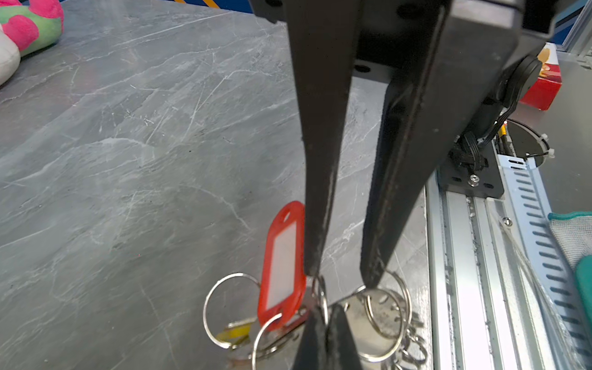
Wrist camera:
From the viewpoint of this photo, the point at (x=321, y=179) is 8.5 centimetres away.
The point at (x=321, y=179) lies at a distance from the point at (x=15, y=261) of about 32.6 centimetres.
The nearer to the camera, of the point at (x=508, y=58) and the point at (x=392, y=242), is the point at (x=508, y=58).
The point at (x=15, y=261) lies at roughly 29.5 centimetres from the camera.
